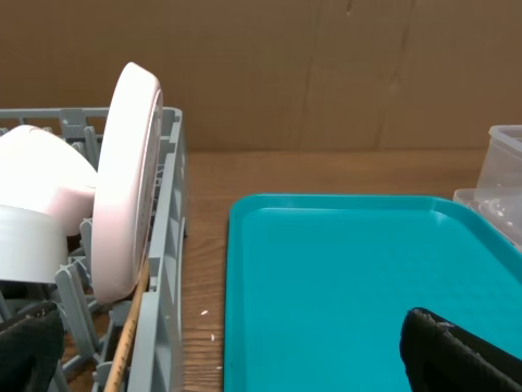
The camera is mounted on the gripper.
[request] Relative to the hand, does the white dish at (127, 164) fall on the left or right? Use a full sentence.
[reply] The lateral correction needed for the white dish at (127, 164) is to the left.
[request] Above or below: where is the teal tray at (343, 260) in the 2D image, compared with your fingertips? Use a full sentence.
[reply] The teal tray at (343, 260) appears above the fingertips in the 2D image.
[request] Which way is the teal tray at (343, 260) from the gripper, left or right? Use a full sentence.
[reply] The teal tray at (343, 260) lies to the gripper's right.
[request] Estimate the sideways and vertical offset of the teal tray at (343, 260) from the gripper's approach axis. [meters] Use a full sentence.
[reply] In the gripper frame, pointing the fingers straight at the teal tray at (343, 260) calls for a shift of 0.115 meters right and 0.150 meters down.
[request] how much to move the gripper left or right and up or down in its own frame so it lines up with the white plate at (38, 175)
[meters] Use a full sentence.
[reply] To center the white plate at (38, 175) on the tool axis, the gripper moves 0.163 meters left and 0.042 meters down.
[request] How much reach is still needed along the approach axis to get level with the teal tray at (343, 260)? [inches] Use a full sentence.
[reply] The along-axis distance from the fingertips to the teal tray at (343, 260) works out to 9.1 inches.
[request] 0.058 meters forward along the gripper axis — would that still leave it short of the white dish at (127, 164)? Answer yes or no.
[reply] yes
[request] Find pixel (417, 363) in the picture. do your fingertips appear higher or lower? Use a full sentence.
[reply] The fingertips are higher in the picture.
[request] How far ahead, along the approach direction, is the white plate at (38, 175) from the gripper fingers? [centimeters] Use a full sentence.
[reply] Moving straight along its axis, the tool tip reaches the level of the white plate at (38, 175) after 20.2 centimeters.
